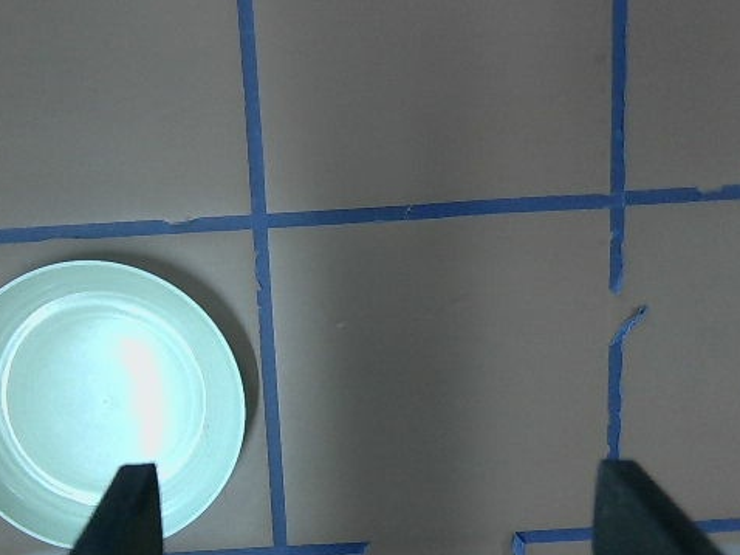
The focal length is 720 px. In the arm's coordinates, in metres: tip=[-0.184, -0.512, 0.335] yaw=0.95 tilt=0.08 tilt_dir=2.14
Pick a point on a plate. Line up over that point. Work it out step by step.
Plate: at (89, 369)
Going straight down, the gripper lands at: (338, 296)
Gap right in the image ~ -0.171 m
Gap up in the image ~ -0.047 m
Image right, in the arm's axes = (cos(yaw), sin(yaw)) = (cos(0.95), sin(0.95)) = (0.582, 0.813)
Image up, in the arm's axes = (-sin(yaw), cos(yaw)) = (-0.813, 0.582)
Move = gap right * image right + gap up * image up = -0.171 * (0.582, 0.813) + (-0.047) * (-0.813, 0.582) = (-0.061, -0.166) m
Goal = tip + move = (-0.184, -0.512) + (-0.061, -0.166) = (-0.245, -0.678) m
Length of the move = sqrt((-0.061)**2 + (-0.166)**2) = 0.177 m
Lined up before moving (within 0.02 m)? 0.177 >= 0.02, so no
